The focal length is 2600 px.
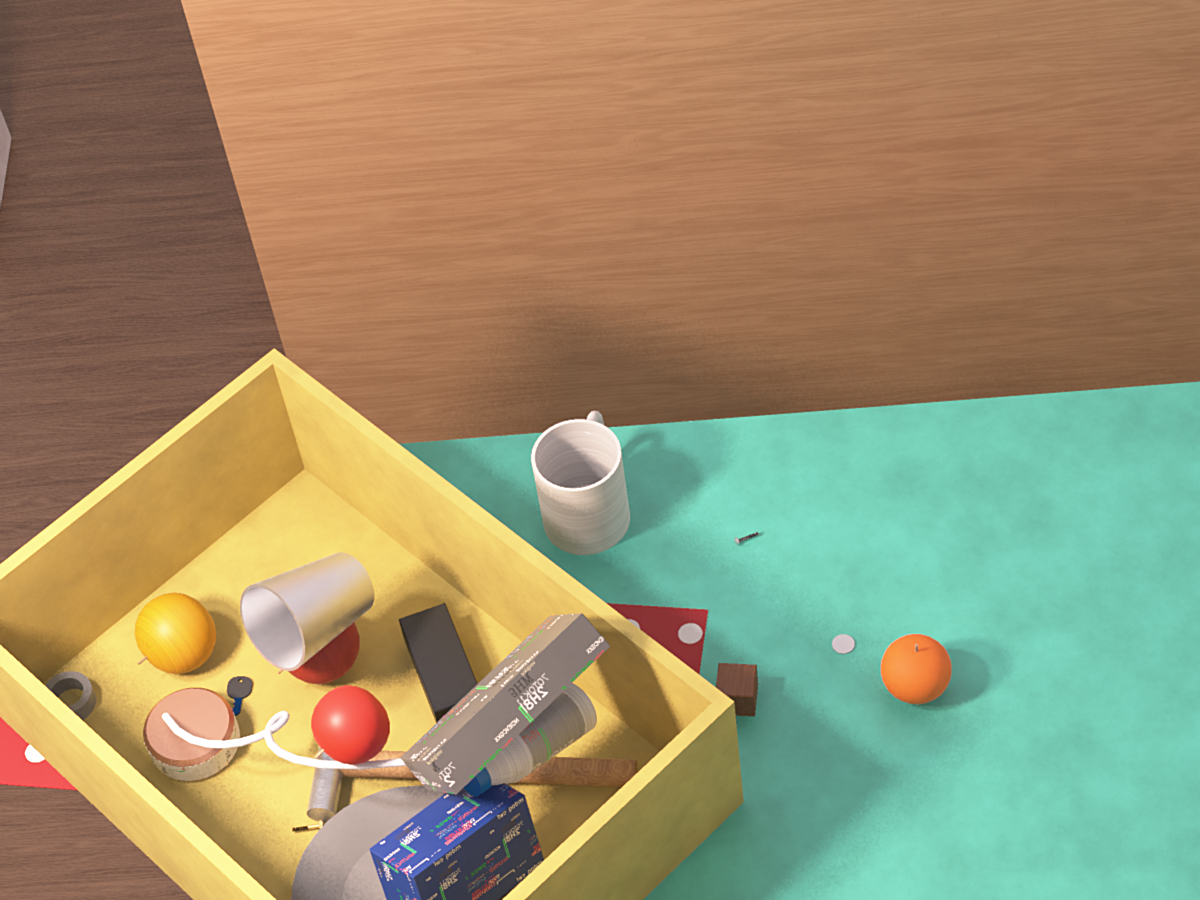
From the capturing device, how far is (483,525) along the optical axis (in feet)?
7.683

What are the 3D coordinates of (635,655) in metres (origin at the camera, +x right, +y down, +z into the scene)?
(0.031, 0.179, 2.267)

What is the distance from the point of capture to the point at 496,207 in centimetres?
284.9

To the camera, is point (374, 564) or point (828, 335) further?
point (828, 335)

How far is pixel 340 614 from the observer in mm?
2343

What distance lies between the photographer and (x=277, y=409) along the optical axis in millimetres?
2526

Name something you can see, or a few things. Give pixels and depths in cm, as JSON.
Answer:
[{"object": "coin", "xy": [843, 644], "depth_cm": 243.0}, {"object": "box", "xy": [504, 702], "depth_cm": 218.4}]

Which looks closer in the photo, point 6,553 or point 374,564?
point 374,564

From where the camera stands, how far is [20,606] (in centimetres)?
239.7

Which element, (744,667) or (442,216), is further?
(442,216)

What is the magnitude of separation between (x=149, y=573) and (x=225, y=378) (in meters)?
1.069

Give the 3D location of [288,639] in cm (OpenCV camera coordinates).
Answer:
(-28.4, 17.3, 237.7)

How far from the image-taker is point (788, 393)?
3120 mm

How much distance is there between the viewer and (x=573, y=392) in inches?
122.36

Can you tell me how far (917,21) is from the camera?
8.686 feet

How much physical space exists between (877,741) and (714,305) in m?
0.767

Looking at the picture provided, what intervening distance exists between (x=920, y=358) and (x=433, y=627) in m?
0.876

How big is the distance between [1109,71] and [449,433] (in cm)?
92.5
